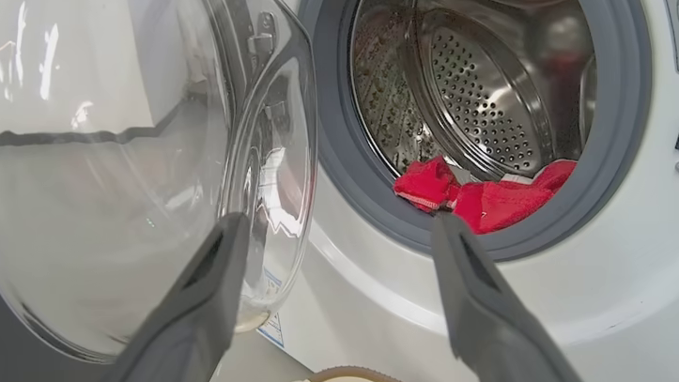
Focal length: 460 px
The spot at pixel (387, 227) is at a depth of 49.2 cm.
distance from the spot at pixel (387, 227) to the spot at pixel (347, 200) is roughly 5.5 cm
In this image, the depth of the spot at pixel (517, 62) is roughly 68.7 cm.
